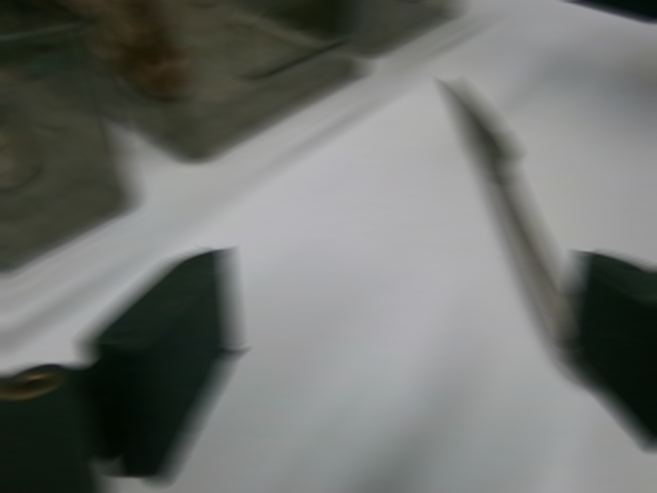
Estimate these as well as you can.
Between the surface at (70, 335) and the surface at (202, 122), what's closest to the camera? The surface at (70, 335)
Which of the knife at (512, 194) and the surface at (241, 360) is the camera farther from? The knife at (512, 194)
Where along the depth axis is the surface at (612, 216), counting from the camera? Roughly 21.6 centimetres
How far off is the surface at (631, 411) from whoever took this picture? Roughly 7.5 centimetres
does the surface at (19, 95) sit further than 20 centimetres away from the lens No
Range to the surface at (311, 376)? Roughly 14.7 centimetres
